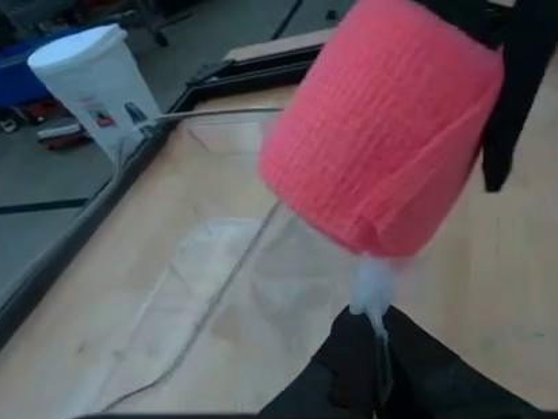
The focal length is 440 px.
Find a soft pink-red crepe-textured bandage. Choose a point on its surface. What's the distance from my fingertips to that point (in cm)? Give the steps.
Where the fingertips would meet: pixel (371, 324), depth ≈ 11.0 cm
Soft pink-red crepe-textured bandage: pixel (371, 147), depth ≈ 10.0 cm
Forward = object depth - fingertip depth = 10.0 - 11.0 = -1.0 cm
Right of the fingertips ≈ -0.1 cm
Down from the fingertips ≈ -4.2 cm
Distance = √(forward² + right² + down²) = √((-1.0)² + (-0.1)² + (-4.2)²) = 4.3 cm
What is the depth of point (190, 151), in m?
0.542
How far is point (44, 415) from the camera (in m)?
0.314
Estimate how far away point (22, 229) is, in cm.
217.1
